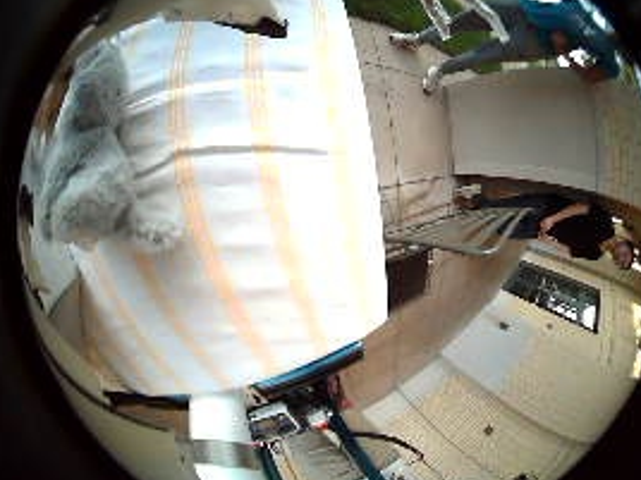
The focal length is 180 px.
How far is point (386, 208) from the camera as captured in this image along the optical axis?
1.06 meters

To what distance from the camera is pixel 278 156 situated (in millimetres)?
131

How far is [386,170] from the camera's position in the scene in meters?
0.99

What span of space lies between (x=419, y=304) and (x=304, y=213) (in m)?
1.84

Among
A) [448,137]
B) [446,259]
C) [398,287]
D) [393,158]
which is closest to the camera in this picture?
[398,287]

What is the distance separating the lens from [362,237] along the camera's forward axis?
0.586 feet

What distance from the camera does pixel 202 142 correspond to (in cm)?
10.9

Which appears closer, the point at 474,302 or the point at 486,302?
the point at 474,302

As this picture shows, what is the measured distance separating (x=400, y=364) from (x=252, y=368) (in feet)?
8.00

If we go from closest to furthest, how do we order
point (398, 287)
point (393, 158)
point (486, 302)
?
point (398, 287) → point (393, 158) → point (486, 302)

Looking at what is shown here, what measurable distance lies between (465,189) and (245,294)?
1665 mm

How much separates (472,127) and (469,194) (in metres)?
0.55

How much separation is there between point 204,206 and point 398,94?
1.29 m

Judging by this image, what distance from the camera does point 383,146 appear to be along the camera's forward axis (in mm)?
935

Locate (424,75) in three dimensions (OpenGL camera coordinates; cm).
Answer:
(74.9, 122.6, -85.1)

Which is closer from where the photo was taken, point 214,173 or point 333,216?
point 214,173

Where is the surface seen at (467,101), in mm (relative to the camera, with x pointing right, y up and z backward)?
(1075, 1016, -806)

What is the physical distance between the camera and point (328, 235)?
0.542 ft

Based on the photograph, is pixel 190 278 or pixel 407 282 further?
pixel 407 282

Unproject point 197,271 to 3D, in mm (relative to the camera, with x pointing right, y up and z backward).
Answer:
(-103, -28, -136)

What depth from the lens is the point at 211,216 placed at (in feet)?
0.42

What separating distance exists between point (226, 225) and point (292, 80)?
0.13m

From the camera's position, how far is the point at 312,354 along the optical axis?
20.5cm
